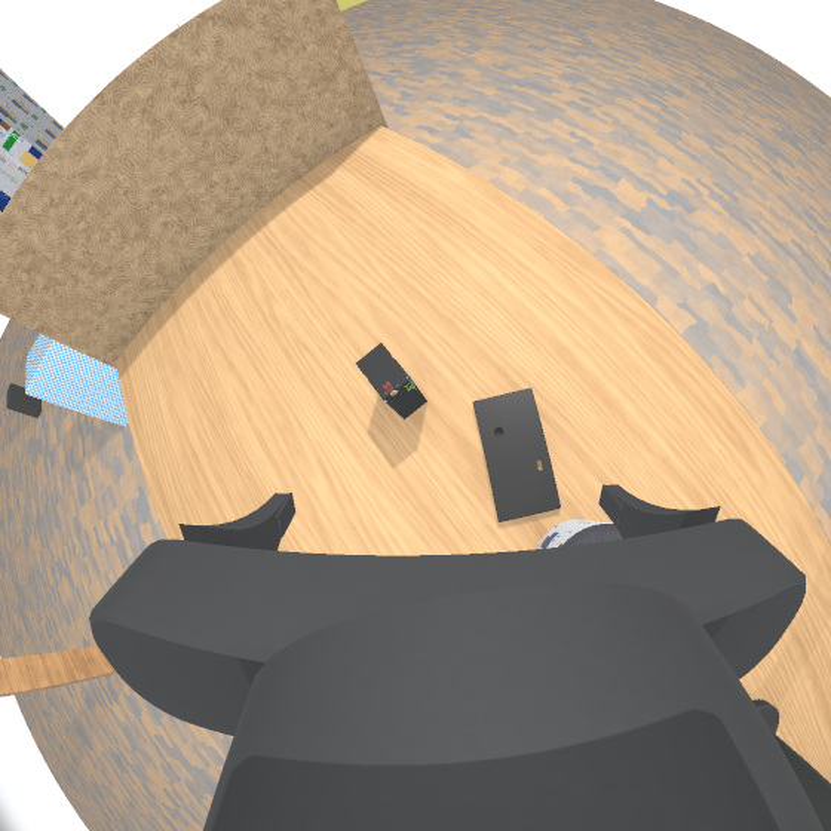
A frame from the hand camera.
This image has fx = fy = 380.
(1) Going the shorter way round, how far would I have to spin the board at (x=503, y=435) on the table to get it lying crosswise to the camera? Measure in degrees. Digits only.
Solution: 80
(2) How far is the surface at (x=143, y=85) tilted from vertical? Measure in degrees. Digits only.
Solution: 0
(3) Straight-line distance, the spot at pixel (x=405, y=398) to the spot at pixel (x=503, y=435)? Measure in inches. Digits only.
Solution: 4
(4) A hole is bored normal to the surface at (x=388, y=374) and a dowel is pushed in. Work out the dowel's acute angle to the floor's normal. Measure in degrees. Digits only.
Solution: 0
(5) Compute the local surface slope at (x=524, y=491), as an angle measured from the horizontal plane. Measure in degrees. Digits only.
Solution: 0
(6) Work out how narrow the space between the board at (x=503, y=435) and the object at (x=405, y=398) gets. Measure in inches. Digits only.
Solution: 2
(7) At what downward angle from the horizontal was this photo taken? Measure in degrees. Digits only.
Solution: 70
